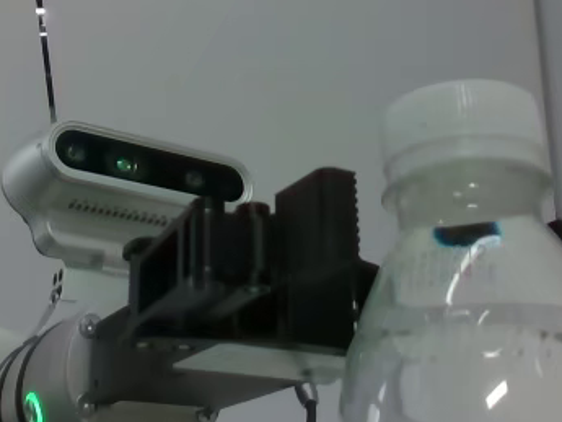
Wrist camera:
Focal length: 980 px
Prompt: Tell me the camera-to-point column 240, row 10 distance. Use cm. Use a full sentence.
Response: From where the picture was taken, point column 240, row 10 is about 76.6cm away.

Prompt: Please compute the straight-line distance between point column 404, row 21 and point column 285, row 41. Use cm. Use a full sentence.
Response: distance from point column 404, row 21 to point column 285, row 41 is roughly 10.2cm

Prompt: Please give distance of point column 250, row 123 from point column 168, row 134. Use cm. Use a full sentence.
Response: Going straight from point column 250, row 123 to point column 168, row 134 covers 6.6cm.

